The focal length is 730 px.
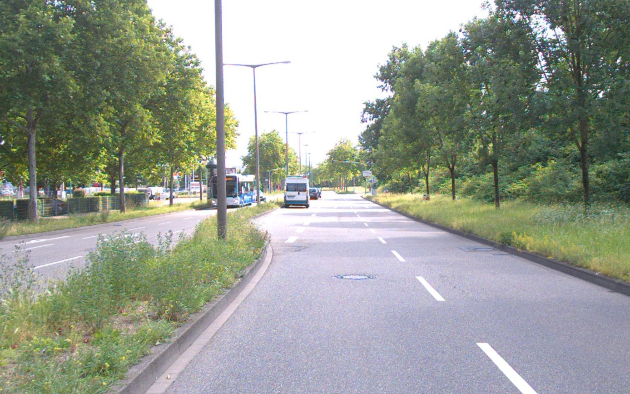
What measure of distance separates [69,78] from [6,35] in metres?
3.69

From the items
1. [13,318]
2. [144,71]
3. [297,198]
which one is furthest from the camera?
[297,198]

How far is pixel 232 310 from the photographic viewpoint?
9749 mm

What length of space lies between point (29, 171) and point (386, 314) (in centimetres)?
5581

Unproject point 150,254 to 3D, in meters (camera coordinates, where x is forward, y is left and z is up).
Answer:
(10.05, 2.21, -0.74)

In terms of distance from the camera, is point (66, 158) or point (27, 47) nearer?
point (27, 47)

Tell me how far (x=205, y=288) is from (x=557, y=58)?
1883 centimetres

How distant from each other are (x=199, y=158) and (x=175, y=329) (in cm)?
6697

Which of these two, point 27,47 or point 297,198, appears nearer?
point 27,47

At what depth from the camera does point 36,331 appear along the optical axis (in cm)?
633

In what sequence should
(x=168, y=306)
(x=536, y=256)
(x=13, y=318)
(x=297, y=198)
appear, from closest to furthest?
(x=13, y=318)
(x=168, y=306)
(x=536, y=256)
(x=297, y=198)

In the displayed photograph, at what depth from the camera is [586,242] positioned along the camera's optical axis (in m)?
15.8

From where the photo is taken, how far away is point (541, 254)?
16.3 metres

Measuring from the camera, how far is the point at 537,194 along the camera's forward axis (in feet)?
122

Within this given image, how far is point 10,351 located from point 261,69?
48.4 metres

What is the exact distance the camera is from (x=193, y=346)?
24.4ft

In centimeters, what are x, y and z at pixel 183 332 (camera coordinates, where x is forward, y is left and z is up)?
(746, 132, -130)

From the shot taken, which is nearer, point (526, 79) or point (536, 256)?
point (536, 256)

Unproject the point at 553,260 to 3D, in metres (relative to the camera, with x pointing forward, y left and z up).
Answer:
(15.35, -5.08, -1.29)

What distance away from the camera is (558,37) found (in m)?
26.4

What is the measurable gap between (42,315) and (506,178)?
44.9m

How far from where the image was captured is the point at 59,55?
32.3 metres

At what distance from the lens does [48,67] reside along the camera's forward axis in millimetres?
33050
